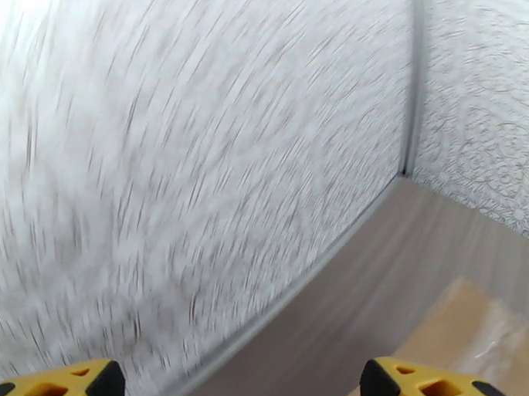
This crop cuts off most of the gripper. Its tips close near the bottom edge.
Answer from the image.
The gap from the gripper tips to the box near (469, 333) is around 9 in.
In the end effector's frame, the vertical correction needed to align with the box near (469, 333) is 3 in down.
